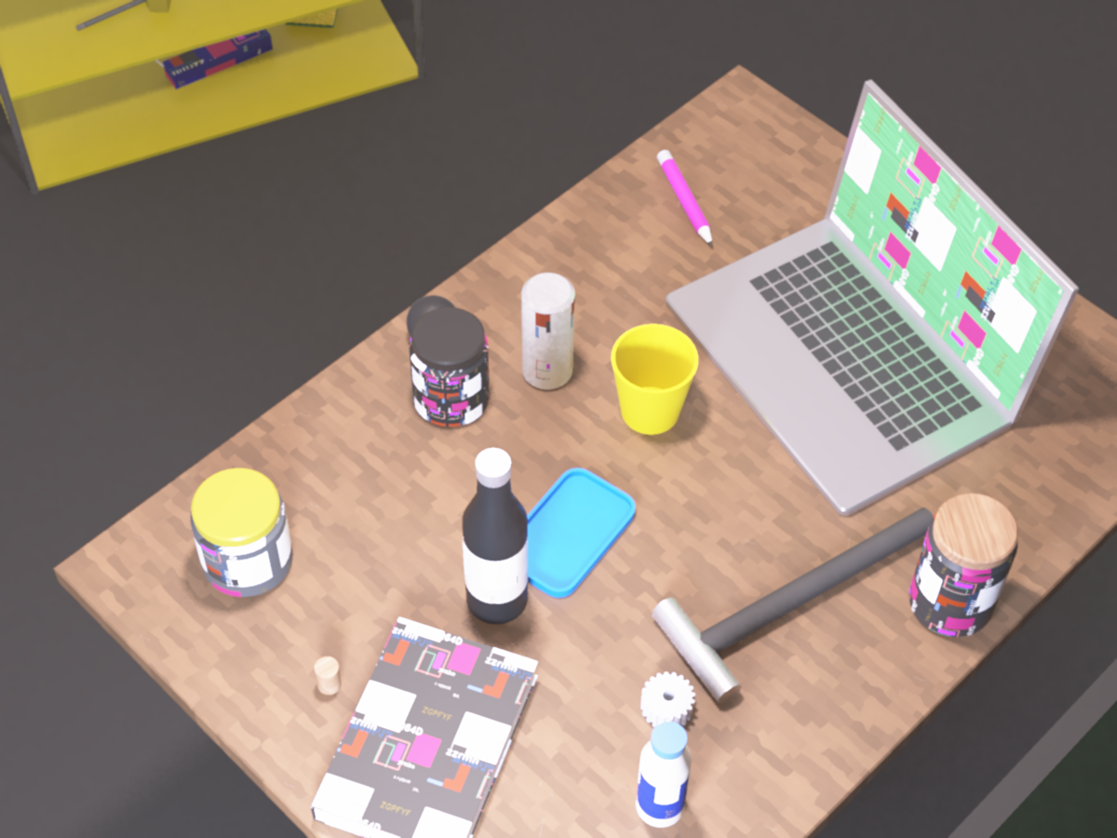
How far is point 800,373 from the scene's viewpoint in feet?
6.566

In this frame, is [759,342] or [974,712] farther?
[974,712]

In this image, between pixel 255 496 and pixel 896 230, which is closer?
pixel 255 496

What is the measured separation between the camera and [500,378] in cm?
200.8

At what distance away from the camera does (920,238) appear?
1991mm

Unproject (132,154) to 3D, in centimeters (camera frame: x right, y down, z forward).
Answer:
(-70.0, -43.5, 314.0)

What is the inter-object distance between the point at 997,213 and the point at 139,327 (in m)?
1.515

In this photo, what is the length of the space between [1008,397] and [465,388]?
556 millimetres

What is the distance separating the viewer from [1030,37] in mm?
3336

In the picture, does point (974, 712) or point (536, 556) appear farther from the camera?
point (974, 712)

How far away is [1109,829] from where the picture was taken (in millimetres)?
2004

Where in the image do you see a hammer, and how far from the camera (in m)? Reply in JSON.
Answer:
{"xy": [776, 604], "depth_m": 1.823}

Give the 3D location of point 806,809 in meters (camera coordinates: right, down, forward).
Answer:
(0.224, 0.353, 1.727)

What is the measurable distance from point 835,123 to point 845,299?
1.215 m

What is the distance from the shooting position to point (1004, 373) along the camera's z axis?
195.0 cm

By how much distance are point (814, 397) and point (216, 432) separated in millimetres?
1140

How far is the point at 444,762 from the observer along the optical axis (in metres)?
1.719

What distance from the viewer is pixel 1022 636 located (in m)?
2.637

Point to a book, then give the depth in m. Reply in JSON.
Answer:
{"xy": [425, 737], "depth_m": 1.733}
